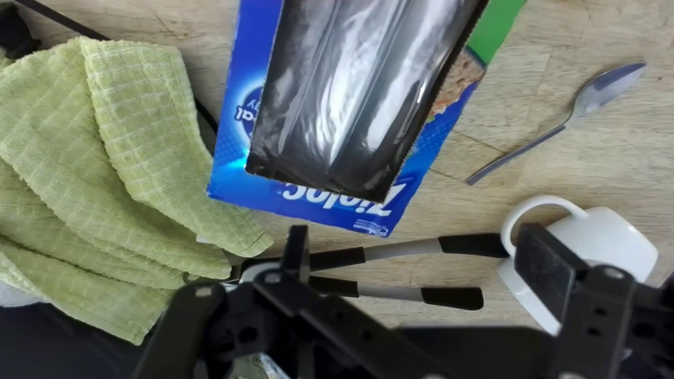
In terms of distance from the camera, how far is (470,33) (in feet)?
0.618

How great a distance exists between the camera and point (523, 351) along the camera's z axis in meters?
0.087

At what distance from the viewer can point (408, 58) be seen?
19.9 centimetres

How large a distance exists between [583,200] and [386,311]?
0.804 feet

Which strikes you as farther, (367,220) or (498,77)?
(498,77)

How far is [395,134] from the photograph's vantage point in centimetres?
22.3

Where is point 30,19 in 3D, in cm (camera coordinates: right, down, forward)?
(-19.6, -11.0, 24.5)

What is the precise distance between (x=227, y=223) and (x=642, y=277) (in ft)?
1.162

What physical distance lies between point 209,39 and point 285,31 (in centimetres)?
9.9

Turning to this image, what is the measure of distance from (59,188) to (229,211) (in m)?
0.112

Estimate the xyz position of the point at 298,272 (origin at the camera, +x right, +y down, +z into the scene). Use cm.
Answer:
(-1.3, 2.6, 12.5)

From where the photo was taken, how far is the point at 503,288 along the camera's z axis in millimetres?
453

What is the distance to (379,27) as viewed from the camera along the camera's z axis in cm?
19.1

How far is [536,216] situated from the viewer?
379 mm

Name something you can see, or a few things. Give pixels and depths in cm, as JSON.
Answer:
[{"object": "box", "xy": [264, 194], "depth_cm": 24.6}, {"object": "spoon", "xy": [584, 103], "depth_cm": 29.7}, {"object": "ziploc bag", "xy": [337, 105], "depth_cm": 21.2}]

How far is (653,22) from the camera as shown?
267mm

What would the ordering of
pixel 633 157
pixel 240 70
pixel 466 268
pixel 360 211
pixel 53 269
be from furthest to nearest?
pixel 466 268 > pixel 633 157 > pixel 53 269 > pixel 360 211 > pixel 240 70

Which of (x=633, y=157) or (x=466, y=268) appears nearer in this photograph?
(x=633, y=157)
